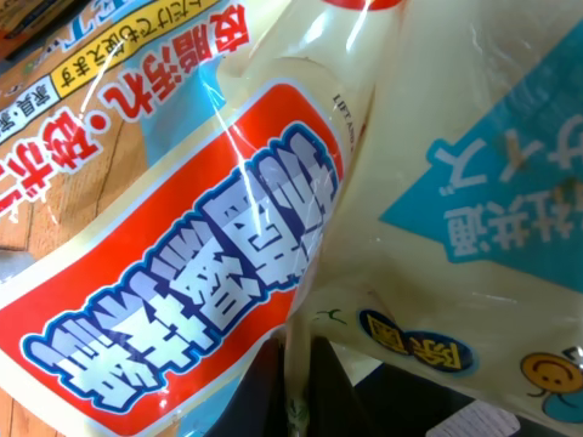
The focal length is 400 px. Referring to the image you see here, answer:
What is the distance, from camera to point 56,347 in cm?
7.8

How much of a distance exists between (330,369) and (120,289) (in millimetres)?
43

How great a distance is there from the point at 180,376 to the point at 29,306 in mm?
32

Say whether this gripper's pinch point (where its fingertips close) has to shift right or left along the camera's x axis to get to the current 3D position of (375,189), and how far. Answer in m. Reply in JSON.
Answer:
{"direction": "right", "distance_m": 0.021}

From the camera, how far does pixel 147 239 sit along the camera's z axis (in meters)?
0.073

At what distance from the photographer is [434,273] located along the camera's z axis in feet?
0.330

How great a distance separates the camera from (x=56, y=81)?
0.234 feet

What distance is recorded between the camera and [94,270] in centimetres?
7.4

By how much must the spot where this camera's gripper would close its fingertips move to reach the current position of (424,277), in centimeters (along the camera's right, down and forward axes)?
(3.4, -1.9, 0.6)

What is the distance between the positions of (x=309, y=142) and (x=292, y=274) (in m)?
0.026

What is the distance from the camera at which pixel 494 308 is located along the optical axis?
3.90 inches

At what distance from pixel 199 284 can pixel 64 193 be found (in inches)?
1.19

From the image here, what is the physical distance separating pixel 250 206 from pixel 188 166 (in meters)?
0.013

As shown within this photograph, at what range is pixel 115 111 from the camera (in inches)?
2.83

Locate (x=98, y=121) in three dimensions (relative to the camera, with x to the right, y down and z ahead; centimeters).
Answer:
(-3.5, -1.8, 7.2)

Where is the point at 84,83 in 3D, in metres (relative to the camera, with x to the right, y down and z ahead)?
(-0.037, -0.024, 0.071)

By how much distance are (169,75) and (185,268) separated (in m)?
0.036

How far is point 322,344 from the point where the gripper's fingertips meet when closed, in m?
0.013

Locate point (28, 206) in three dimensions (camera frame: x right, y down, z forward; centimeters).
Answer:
(-5.0, -0.2, 7.5)

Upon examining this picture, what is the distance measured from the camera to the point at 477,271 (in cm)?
9.9

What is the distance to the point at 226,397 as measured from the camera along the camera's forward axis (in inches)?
3.21
